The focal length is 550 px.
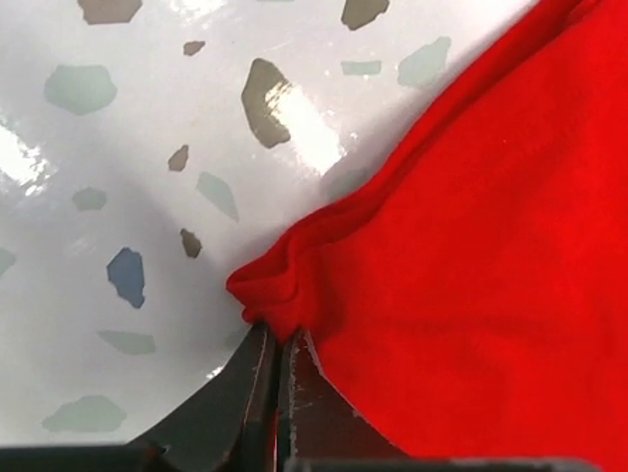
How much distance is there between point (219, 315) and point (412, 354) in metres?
0.057

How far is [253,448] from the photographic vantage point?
0.076 m

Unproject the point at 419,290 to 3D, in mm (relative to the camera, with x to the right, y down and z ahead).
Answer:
(30, 15, 154)

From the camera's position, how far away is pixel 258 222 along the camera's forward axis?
0.144m

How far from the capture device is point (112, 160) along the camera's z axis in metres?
0.131

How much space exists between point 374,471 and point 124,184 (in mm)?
115

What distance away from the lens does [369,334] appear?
0.153 m

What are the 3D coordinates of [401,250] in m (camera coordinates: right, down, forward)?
(0.024, 0.004, 0.150)

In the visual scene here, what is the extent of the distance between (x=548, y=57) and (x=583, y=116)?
0.066 feet

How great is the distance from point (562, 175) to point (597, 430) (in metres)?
0.094

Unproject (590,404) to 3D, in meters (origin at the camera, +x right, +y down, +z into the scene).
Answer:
(0.093, 0.057, 0.183)

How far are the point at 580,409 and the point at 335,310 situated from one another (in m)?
0.097

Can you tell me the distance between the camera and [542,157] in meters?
0.153

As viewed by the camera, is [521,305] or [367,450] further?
[521,305]

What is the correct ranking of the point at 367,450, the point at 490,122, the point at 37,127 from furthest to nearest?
the point at 490,122
the point at 37,127
the point at 367,450

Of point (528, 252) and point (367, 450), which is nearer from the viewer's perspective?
point (367, 450)

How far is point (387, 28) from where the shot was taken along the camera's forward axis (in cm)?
14.0

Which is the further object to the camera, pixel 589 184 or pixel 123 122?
pixel 589 184

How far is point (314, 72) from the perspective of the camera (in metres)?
0.138

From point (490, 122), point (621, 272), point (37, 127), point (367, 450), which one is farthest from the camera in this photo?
point (621, 272)

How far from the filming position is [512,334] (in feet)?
0.544

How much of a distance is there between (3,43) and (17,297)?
0.194 ft

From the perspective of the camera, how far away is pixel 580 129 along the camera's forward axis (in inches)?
6.04
